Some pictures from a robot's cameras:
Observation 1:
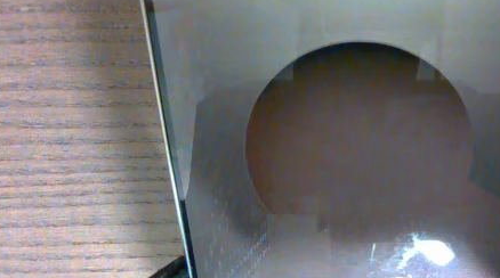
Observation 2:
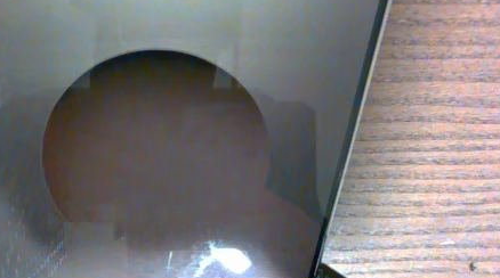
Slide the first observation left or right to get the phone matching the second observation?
left
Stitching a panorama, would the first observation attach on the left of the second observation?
yes
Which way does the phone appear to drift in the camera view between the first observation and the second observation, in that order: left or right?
left
